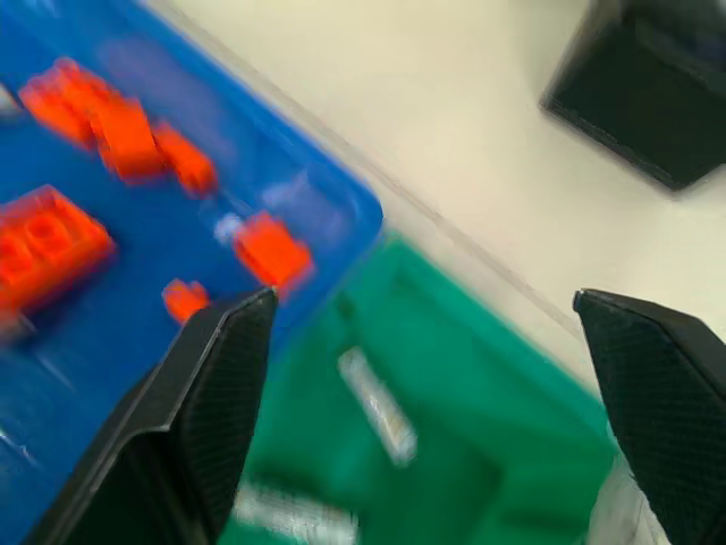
Euclidean distance pixel x=528, y=374 to pixel x=218, y=221 (centimetres): 16.8
depth to pixel x=62, y=316 (centimetres): 19.6
pixel x=487, y=496 distance from lens (centimetres): 20.9
